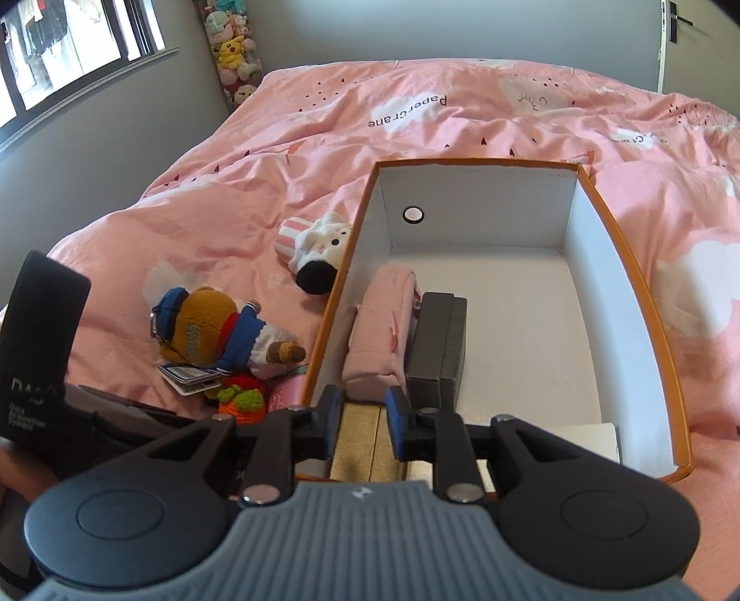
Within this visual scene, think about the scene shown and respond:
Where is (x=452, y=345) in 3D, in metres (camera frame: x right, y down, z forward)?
(0.058, 0.023, 0.224)

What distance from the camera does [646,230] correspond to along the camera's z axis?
0.270m

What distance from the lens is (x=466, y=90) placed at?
58.3cm

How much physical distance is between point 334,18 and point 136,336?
76.82 inches

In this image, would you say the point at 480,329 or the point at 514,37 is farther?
the point at 514,37

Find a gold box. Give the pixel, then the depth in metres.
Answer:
[361,444], 0.206 metres

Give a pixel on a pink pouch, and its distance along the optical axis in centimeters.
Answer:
(383,333), 22.1 centimeters

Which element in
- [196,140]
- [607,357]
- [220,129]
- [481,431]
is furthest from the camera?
[196,140]

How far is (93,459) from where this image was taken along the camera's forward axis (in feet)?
0.314

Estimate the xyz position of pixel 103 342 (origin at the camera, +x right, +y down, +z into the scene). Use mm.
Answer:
(-231, 28, 242)

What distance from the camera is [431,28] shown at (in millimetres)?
1331

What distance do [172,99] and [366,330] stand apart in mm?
1880

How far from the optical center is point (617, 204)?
313 millimetres

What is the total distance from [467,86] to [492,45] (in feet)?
4.076

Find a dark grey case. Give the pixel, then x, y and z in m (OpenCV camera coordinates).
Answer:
(440, 342), at (0.050, 0.021, 0.227)

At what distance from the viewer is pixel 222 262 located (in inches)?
14.51

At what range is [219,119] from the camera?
1.720 meters

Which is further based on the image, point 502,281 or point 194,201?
point 194,201

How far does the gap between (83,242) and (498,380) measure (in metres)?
0.440

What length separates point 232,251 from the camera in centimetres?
39.0
